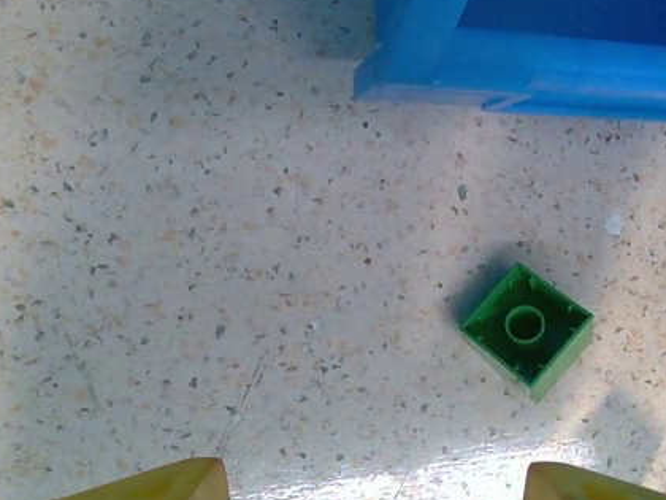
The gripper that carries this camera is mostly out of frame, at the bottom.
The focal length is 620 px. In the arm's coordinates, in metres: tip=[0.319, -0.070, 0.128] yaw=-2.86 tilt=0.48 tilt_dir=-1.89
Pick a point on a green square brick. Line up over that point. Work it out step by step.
Green square brick: at (528, 329)
Where the gripper would land: (277, 342)
Offset right in the image ~ 0.082 m
Offset up in the image ~ 0.003 m
Image right, in the arm's axes = (cos(yaw), sin(yaw)) = (cos(-2.86), sin(-2.86)) = (-0.961, -0.278)
Image up, in the arm's axes = (-sin(yaw), cos(yaw)) = (0.278, -0.961)
Move = offset right * image right + offset up * image up = 0.082 * (-0.961, -0.278) + 0.003 * (0.278, -0.961) = (-0.078, -0.026) m
New position = tip + move = (0.319, -0.070) + (-0.078, -0.026) = (0.241, -0.096) m
Distance to move = sqrt((-0.078)**2 + (-0.026)**2) = 0.082 m
Lined up to begin with (within 0.02 m)? 0.082 >= 0.02, so no
